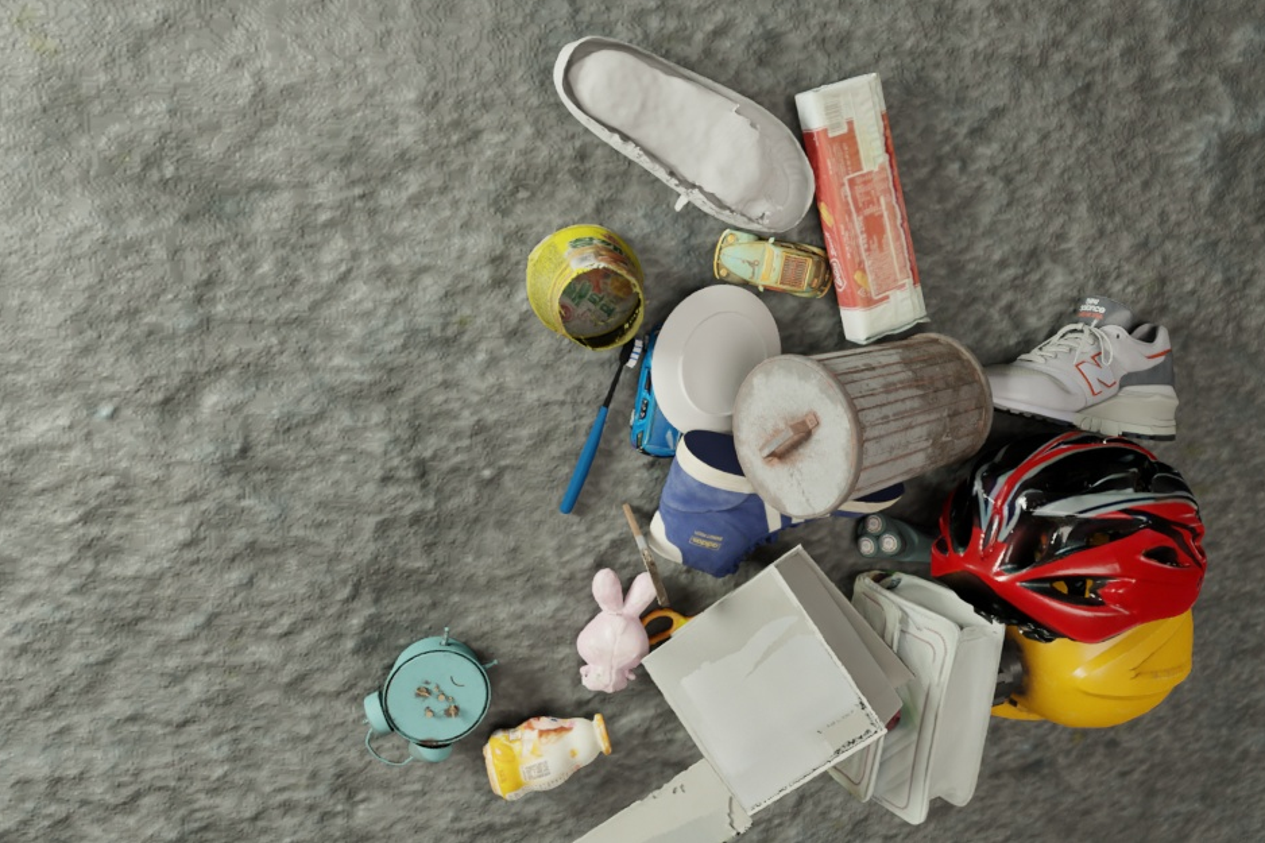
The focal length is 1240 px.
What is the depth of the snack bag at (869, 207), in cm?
107.5
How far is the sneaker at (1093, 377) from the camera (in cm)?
115.0
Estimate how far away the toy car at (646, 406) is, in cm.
107.0
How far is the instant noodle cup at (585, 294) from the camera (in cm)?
100.1
